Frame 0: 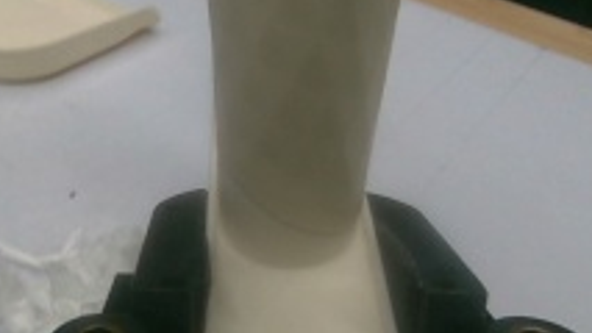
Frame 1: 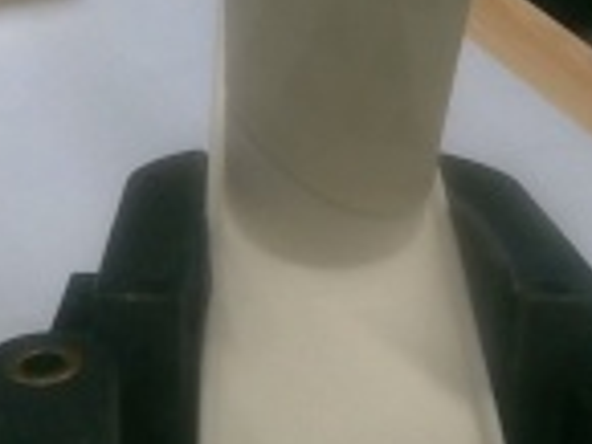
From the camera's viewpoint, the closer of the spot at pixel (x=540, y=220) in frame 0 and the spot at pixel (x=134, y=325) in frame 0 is the spot at pixel (x=134, y=325) in frame 0.
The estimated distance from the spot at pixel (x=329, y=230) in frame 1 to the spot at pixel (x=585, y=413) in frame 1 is 1.2 in.
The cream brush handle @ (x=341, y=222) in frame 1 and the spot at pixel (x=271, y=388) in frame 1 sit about 0.8 in from each other.
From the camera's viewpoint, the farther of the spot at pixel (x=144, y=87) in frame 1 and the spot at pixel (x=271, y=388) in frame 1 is the spot at pixel (x=144, y=87) in frame 1.
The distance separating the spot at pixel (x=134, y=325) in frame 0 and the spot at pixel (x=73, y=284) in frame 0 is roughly 5.6 in.
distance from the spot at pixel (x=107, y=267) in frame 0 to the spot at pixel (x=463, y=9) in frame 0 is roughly 13.2 in
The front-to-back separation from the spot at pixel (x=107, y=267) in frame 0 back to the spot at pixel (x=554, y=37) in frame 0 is 9.2 in.
